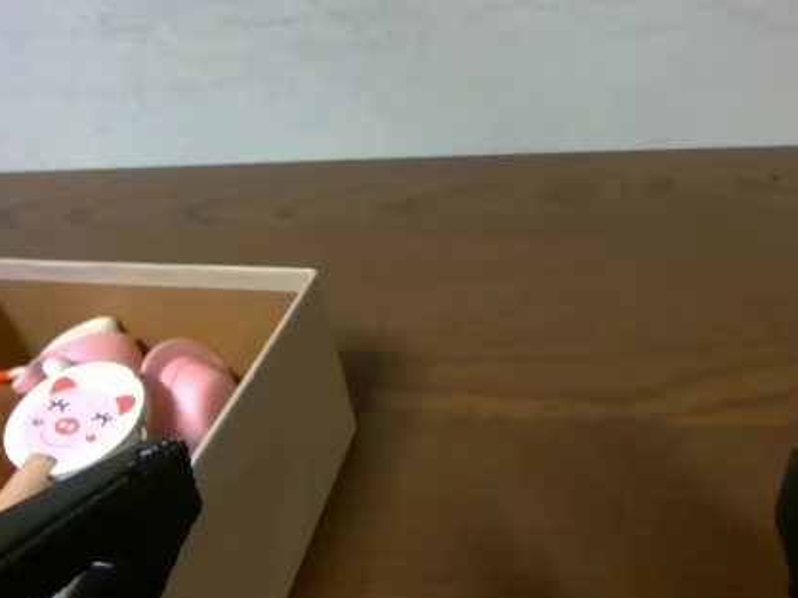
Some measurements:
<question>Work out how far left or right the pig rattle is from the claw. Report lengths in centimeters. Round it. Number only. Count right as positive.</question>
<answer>-16</answer>
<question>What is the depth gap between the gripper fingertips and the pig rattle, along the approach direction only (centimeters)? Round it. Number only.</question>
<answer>13</answer>
